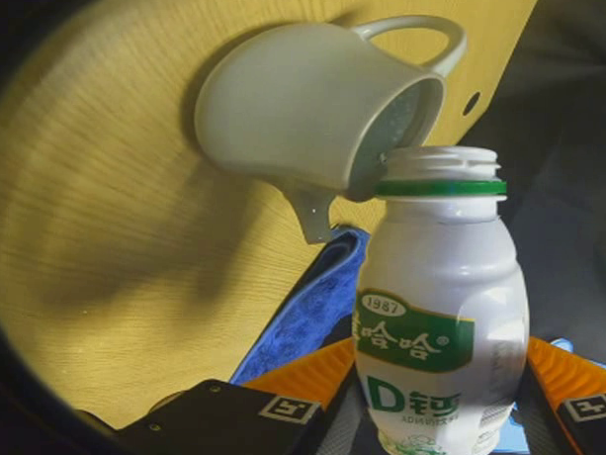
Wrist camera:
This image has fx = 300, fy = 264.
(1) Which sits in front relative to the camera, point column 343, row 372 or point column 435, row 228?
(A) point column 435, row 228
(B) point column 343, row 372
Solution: (A)
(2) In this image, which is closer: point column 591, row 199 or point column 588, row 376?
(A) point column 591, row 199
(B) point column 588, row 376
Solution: (B)
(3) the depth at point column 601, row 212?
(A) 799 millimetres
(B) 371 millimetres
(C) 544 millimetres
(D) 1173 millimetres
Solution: (B)
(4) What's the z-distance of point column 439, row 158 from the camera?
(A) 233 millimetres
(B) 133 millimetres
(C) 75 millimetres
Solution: (C)
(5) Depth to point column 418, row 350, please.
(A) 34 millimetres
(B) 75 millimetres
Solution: (B)
